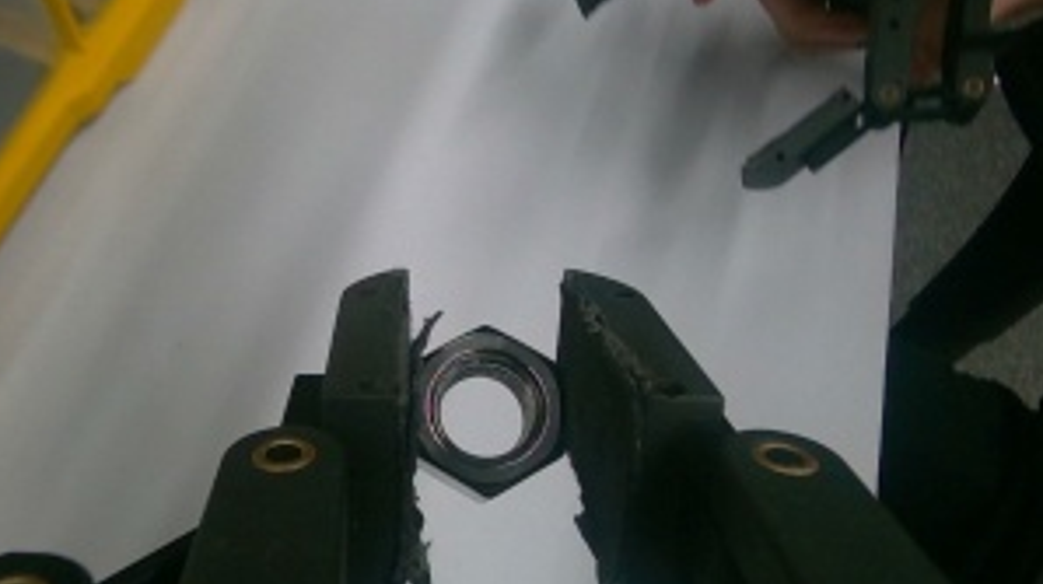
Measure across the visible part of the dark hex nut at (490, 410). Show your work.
Actual span ≈ 1.9 cm
Opposite edges: (490, 330), (490, 494)
Span in pixels = 494 - 330 = 164 px
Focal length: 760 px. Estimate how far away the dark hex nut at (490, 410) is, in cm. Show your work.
Depth = focal length * actual span / span in pixels = 760 * 1.9 / 164 = 8.8 cm
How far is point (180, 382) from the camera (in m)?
0.27
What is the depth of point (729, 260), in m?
0.31
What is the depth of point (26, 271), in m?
0.28
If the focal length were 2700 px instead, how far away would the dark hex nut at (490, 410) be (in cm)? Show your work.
Depth = focal length * actual span / span in pixels = 2700 * 1.9 / 164 = 31.3 cm
